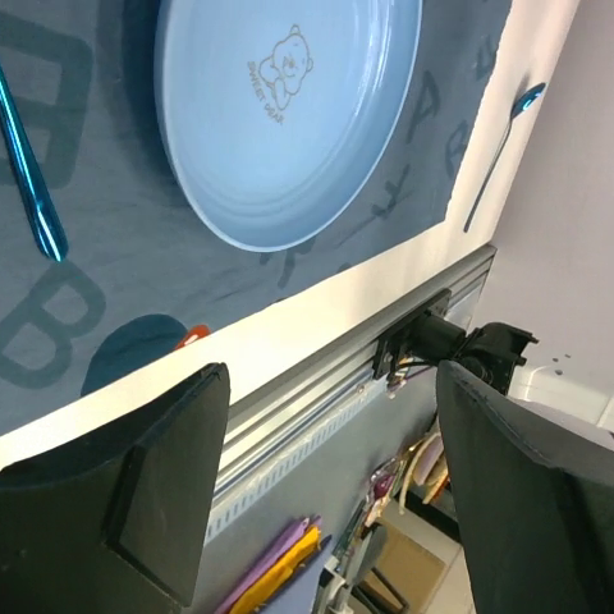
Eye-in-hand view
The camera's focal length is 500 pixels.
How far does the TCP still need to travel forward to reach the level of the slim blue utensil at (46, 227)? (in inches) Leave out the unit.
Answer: 2.9
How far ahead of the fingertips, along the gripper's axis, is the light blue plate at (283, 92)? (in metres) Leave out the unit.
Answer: 0.190
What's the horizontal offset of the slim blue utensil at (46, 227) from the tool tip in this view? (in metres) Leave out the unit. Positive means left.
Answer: 0.116
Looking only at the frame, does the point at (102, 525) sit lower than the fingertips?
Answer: yes
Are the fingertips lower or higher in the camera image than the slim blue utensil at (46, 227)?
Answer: lower
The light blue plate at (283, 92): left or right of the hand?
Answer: left
